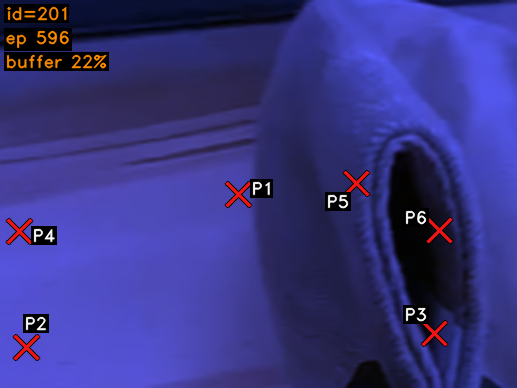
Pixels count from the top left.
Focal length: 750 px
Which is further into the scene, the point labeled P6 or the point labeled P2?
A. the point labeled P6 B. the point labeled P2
B. the point labeled P2

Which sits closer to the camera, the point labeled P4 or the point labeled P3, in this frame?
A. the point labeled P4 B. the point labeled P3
B. the point labeled P3

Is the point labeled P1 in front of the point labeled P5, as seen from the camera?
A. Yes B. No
B. No

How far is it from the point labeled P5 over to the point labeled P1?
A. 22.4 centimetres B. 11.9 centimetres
B. 11.9 centimetres

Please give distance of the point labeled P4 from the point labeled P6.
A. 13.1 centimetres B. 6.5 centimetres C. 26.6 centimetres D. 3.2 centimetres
A. 13.1 centimetres

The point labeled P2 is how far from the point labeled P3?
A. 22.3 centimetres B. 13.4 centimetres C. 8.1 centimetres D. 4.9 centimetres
B. 13.4 centimetres

